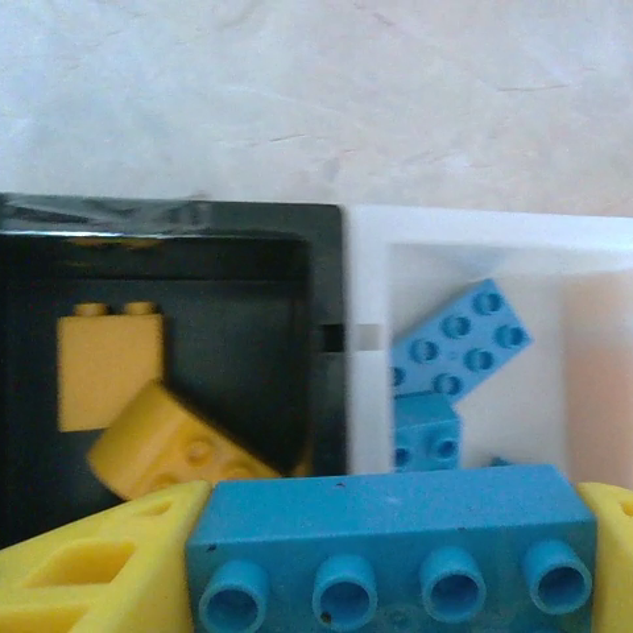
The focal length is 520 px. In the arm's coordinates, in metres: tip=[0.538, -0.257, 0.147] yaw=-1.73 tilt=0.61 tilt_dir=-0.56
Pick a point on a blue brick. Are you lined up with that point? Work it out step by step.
Blue brick: pixel (392, 541)
Going straight down, the gripper lands at: (396, 514)
Offset right in the picture ≈ -0.006 m
Offset up in the picture ≈ 0.002 m
Picture right, in the arm's axes = (cos(yaw), sin(yaw)) = (cos(-1.73), sin(-1.73)) = (-0.159, -0.987)
Picture up, in the arm's axes = (-sin(yaw), cos(yaw)) = (0.987, -0.159)
Move = offset right × picture right + offset up × picture up = -0.006 × (-0.159, -0.987) + 0.002 × (0.987, -0.159) = (0.003, 0.006) m
New position = tip + move = (0.538, -0.257) + (0.003, 0.006) = (0.541, -0.251) m
Distance to move = √(0.003² + 0.006²) = 0.007 m
Lined up (within 0.02 m)? 0.007 < 0.02, so yes
